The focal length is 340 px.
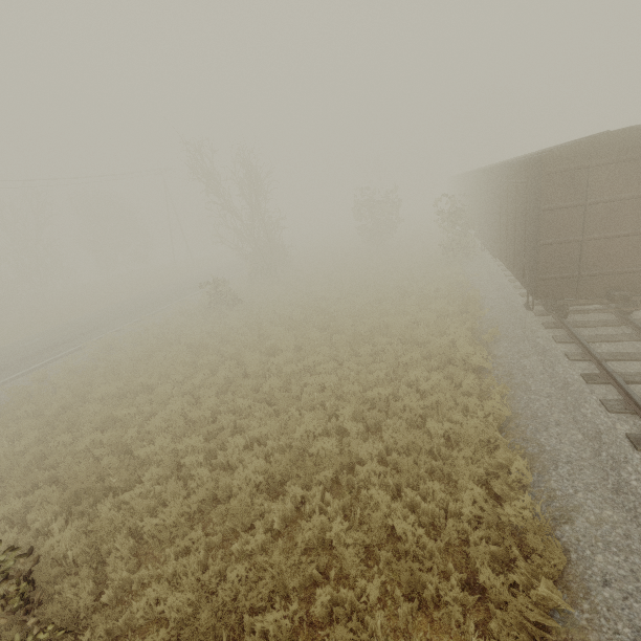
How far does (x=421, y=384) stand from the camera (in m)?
9.10

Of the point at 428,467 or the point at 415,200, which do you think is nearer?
the point at 428,467

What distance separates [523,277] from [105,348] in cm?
1818

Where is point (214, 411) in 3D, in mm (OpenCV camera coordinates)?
(-3101, 2648, 9751)

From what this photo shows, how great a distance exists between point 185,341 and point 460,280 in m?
13.7

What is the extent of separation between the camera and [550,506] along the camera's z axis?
5.04 m

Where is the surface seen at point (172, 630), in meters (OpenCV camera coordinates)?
(-2.04, 4.26, 4.55)

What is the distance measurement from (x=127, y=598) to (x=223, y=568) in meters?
1.53

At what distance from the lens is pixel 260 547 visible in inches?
219

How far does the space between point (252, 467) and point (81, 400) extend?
8.69 meters

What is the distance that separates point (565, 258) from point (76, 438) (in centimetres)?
1444

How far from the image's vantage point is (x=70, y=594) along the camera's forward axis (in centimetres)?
477

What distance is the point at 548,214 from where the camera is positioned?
27.8ft

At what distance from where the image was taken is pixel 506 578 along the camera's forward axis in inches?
181

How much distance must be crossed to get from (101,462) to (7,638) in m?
3.94

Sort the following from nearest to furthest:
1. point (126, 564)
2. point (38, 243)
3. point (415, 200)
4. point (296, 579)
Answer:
point (296, 579) < point (126, 564) < point (38, 243) < point (415, 200)

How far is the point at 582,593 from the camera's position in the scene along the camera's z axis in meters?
3.94

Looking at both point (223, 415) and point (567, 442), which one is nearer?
point (567, 442)

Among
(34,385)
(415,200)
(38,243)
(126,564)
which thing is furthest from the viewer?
(415,200)

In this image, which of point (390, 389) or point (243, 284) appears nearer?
point (390, 389)

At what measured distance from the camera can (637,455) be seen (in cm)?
536

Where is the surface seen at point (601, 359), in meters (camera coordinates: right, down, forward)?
(6.42, 0.90, 7.60)
